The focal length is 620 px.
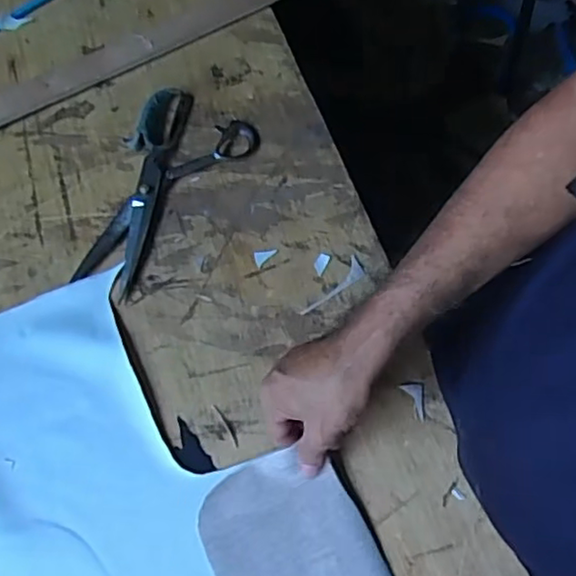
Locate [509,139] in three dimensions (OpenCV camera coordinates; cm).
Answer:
(14.8, -10.0, 40.0)

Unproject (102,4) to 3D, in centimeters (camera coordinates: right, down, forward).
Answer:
(-21.9, -33.8, 73.8)

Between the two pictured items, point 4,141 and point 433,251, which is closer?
point 433,251

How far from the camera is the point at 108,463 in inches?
21.51

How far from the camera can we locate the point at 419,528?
1.678ft

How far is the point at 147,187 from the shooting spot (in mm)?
629

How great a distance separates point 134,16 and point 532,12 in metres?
1.388

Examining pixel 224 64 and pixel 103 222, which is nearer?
pixel 103 222

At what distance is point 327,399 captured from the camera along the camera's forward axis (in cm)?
45.3

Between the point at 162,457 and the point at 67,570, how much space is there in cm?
10.8

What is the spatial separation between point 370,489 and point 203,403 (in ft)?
0.532

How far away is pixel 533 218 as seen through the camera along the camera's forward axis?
40.5 cm

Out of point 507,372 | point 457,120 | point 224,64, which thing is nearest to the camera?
point 507,372

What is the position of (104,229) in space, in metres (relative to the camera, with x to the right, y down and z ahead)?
(-0.180, -0.059, 0.626)

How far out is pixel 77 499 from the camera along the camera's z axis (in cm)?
53.6

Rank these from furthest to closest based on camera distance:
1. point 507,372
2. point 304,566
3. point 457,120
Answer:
point 457,120
point 304,566
point 507,372

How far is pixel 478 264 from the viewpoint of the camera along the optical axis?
0.422 meters

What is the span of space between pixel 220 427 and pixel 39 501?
0.516 ft

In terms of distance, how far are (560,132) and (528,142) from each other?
2.0 centimetres

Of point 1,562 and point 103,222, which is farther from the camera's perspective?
point 103,222

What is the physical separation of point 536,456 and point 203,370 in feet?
1.048

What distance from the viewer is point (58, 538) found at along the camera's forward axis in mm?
525

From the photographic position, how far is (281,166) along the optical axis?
0.646 meters
